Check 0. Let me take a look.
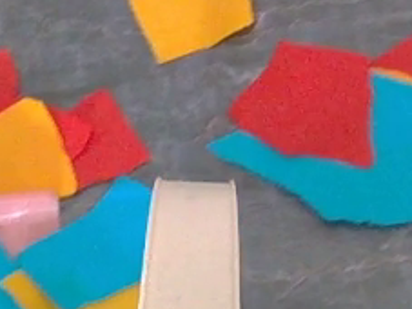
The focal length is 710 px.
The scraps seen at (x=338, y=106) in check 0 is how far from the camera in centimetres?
30.7 cm
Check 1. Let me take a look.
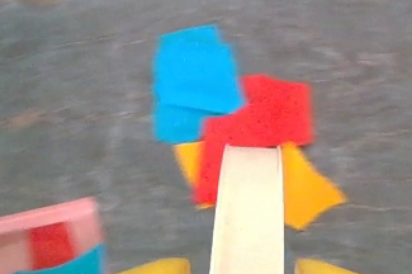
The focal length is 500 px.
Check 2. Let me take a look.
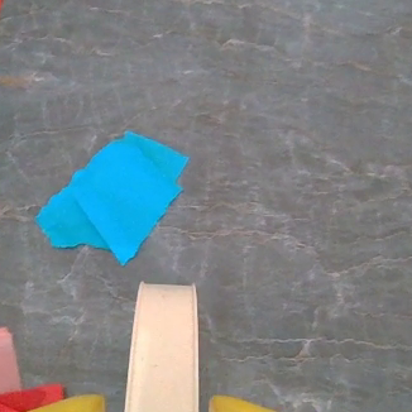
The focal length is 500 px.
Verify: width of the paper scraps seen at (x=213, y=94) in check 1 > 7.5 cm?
no
